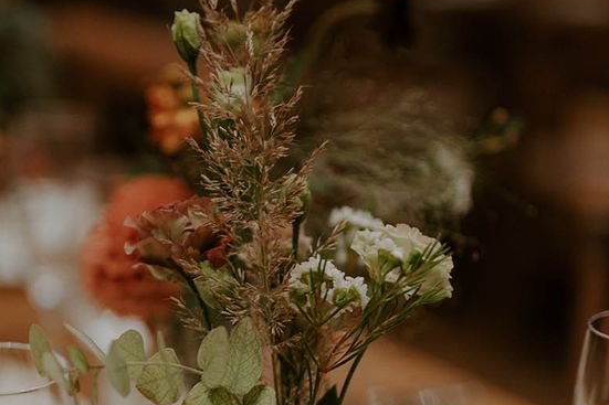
Please tell me the depth of the point at [280, 128] as seen from the camera.
Around 0.813 m
I'd like to know which is nearer the camera: the white flower cluster located at [403, 256] or the point at [386, 193].
The white flower cluster located at [403, 256]
Say how much deeper the blurred orange flower located at [114, 258] sits than the floral arrangement located at [251, 243].
Around 0.186 m
